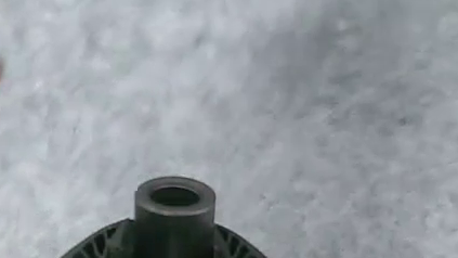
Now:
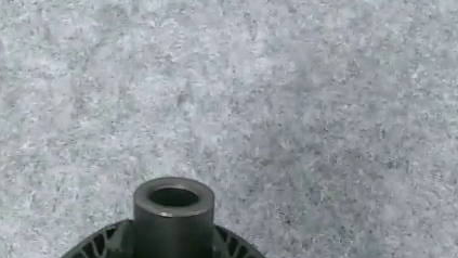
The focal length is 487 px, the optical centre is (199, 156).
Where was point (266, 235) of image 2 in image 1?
[273, 187]
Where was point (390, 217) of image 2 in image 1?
[393, 173]
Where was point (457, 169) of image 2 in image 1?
out of view
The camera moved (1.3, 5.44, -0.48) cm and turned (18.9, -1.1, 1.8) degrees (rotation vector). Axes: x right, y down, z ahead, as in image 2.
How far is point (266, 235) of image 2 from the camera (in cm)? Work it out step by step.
Same point in image 1: (273, 187)
Lens distortion: small
Corrected for the turn = (273, 187) rotated by (-18.9, 1.1, -1.8) degrees = (293, 356)
Disparity in y = 356 − 235 = 121 px
Pixels from centre = 356 − 156 = 200 px
Depth = (focal length × move down − pixels from centre × move ahead) ÷ disparity = (487 × 5.44 − 200 × (-0.48)) ÷ 121 = (2649.28 − (-96)) ÷ 121 = 2745.28 ÷ 121 = 22.7 cm
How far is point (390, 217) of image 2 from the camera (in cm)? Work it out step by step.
Same point in image 1: (393, 173)
Lens distortion: small
Corrected for the turn = (393, 173) rotated by (-18.9, 1.1, -1.8) degrees = (421, 336)
Disparity in y = 336 − 217 = 119 px
Pixels from centre = 336 − 156 = 180 px
Depth = (focal length × move down − pixels from centre × move ahead) ÷ disparity = (487 × 5.44 − 180 × (-0.48)) ÷ 119 = (2649.28 − (-86.4)) ÷ 119 = 2735.68 ÷ 119 = 23.0 cm
